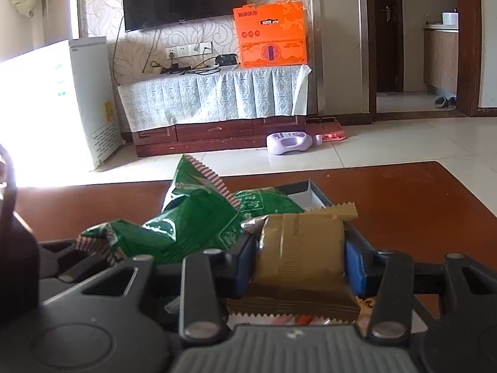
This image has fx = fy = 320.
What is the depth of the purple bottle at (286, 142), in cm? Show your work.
Real size ≈ 36.0 cm
Edge pixels: (267, 145), (321, 137)
Size in the image = √((321 − 267)² + (145 − 137)²) = 55 px
Depth = focal length × real size ÷ size in the image = 320 × 36.0 ÷ 55 = 209.5 cm
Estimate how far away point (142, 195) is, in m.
0.53
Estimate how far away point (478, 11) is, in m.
2.32
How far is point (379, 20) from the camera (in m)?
3.62
